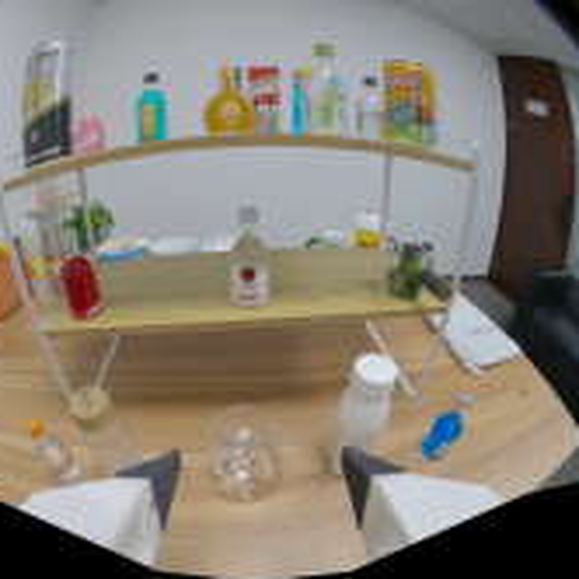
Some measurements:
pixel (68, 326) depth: 10.3 inches
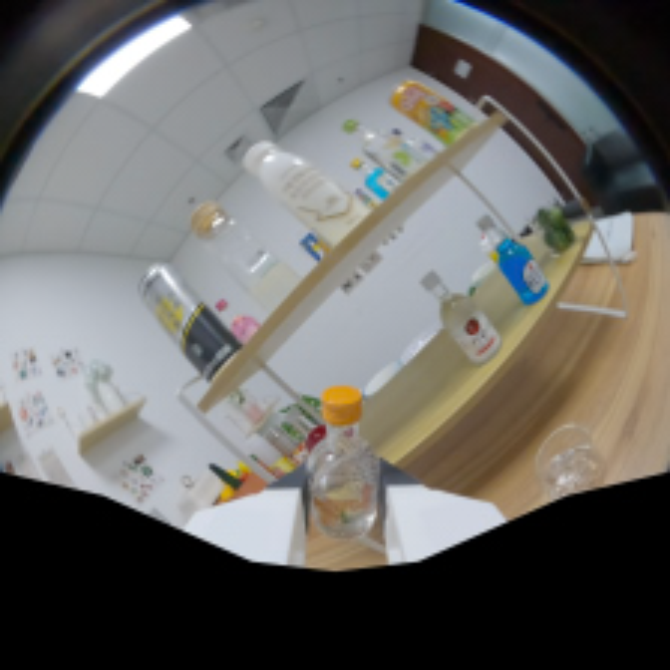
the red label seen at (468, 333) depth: 8.4 inches
